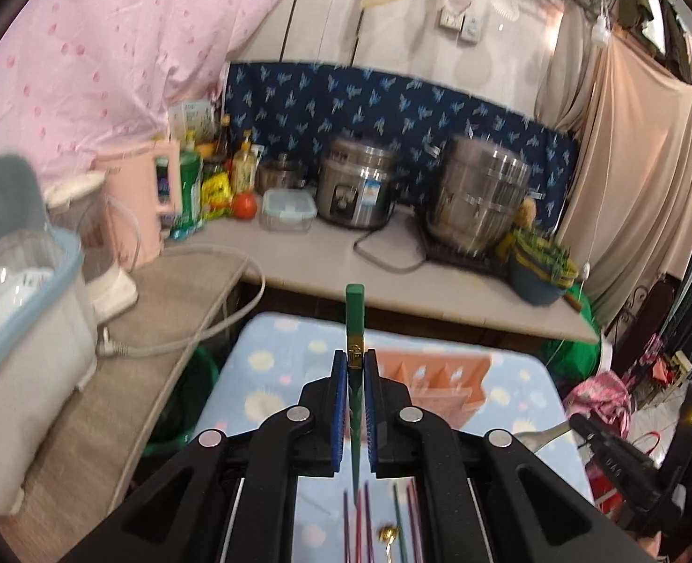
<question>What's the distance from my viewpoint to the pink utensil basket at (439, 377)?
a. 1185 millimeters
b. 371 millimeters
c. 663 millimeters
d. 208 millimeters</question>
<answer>b.</answer>
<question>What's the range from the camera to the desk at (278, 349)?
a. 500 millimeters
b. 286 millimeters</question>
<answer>a.</answer>
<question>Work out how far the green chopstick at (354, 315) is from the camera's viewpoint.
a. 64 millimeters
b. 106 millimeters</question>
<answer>b.</answer>
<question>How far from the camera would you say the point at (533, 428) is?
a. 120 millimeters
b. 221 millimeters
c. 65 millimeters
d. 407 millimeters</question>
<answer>d.</answer>
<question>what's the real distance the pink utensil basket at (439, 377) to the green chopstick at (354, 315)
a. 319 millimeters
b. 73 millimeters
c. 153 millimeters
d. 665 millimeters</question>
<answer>a.</answer>
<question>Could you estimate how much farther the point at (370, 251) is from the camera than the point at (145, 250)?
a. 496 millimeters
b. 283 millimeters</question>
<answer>b.</answer>
